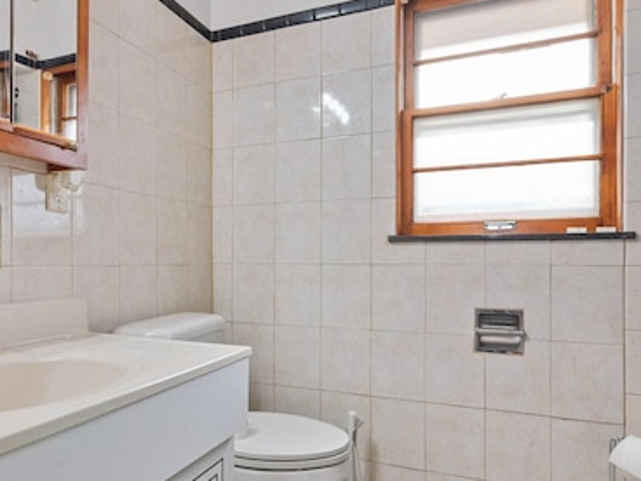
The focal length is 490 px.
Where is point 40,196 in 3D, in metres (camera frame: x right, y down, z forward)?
(-0.77, -0.12, 1.30)

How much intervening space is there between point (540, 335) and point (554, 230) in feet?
1.20

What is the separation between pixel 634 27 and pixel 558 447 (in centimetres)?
140

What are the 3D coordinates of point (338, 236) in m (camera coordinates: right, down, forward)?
(0.06, -0.02, 2.01)

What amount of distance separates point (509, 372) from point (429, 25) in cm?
134

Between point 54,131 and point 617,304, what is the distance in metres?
1.80

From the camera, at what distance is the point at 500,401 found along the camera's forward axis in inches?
71.5

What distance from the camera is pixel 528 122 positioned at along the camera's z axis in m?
1.89

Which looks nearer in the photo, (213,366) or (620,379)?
(213,366)

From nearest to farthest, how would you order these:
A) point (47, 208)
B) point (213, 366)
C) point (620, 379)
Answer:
point (213, 366), point (47, 208), point (620, 379)

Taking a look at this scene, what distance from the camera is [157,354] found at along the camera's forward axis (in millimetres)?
1117

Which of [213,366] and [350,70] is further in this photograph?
[350,70]

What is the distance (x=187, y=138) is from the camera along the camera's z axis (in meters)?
2.00

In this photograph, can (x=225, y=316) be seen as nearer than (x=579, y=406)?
No

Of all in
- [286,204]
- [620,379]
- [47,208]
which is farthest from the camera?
[286,204]

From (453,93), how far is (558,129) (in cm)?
39

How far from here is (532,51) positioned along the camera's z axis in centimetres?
190

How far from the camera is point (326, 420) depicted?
6.61 ft

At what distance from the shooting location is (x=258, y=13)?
7.03 ft

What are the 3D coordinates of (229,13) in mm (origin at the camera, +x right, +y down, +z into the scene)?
(-417, -1015, 2195)

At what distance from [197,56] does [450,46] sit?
1.03m

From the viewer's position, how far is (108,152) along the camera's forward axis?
61.1 inches

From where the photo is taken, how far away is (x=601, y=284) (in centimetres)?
172
